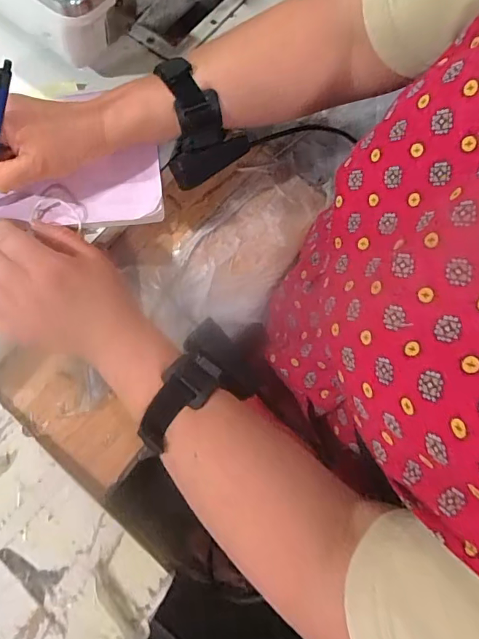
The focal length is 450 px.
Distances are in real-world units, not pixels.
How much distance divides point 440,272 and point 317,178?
0.272 m

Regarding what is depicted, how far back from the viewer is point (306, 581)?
30.0 centimetres

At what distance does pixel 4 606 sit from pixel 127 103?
1.241ft

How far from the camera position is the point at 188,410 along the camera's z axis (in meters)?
0.337

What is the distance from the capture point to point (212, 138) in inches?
14.35

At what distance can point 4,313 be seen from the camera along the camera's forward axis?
12.59 inches

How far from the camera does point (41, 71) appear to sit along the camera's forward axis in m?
0.377

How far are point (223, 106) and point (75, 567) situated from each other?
0.367 m

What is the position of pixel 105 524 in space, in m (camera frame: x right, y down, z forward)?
(-0.109, 0.144, 0.374)

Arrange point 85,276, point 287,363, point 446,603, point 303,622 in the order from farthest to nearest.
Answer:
point 287,363 → point 85,276 → point 303,622 → point 446,603

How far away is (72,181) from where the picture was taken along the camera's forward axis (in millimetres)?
371

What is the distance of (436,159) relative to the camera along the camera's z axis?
0.772 ft

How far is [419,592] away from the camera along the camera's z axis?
25.0 cm

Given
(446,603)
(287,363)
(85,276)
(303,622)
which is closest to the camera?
(446,603)

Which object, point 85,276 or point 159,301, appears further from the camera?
point 159,301

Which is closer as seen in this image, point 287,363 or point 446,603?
point 446,603

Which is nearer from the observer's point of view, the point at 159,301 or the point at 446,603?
the point at 446,603

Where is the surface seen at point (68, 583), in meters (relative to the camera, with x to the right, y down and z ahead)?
(-0.131, 0.179, 0.361)

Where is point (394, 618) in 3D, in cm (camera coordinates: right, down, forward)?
(6.5, 12.7, 25.5)

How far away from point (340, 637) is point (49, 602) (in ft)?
0.661

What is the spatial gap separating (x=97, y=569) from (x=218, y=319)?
0.207 metres

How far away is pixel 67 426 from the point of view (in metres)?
0.386

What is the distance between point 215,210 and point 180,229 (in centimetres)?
4.0
